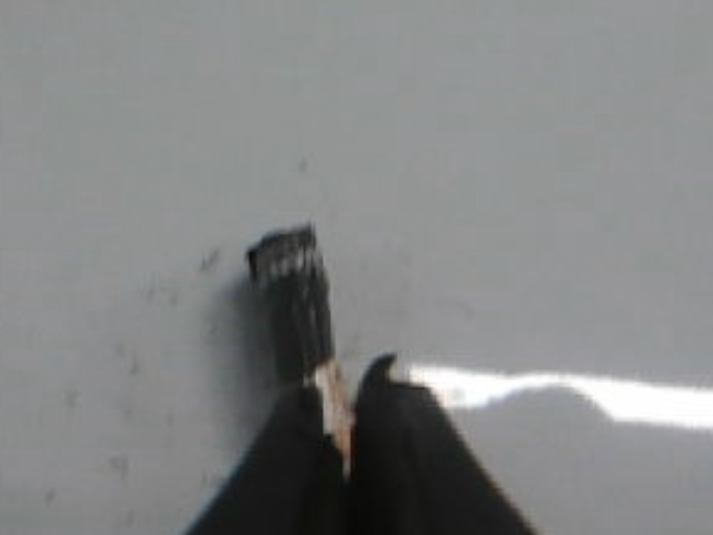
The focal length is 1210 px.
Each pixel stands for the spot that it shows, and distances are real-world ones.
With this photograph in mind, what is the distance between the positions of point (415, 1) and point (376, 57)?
0.02m

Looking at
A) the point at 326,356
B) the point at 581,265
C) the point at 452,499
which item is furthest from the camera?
the point at 581,265

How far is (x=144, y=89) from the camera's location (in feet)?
1.23

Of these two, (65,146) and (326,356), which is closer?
(326,356)

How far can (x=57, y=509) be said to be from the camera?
1.164 feet

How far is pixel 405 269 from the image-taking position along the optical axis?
36.9 centimetres

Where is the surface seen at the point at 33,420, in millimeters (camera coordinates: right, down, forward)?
(-95, 45, 359)

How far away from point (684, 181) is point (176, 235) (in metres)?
0.16

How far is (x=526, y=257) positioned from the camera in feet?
1.22

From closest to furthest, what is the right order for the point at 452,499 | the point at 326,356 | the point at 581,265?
1. the point at 452,499
2. the point at 326,356
3. the point at 581,265

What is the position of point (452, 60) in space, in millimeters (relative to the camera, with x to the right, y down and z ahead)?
(30, -65, 379)

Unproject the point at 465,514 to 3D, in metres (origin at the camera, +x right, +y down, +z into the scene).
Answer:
(0.008, 0.019, 0.095)

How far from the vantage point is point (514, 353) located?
366 millimetres

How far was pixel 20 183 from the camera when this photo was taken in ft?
1.21

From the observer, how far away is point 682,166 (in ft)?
1.23

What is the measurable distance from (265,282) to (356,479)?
0.756 feet

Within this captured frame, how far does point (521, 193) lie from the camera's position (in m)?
0.37

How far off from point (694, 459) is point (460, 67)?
13.8cm

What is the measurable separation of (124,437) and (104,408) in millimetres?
10

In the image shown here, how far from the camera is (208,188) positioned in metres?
0.37

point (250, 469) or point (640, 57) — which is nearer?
point (250, 469)

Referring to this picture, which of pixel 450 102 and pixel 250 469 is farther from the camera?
pixel 450 102

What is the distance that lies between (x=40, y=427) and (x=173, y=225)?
2.78 inches
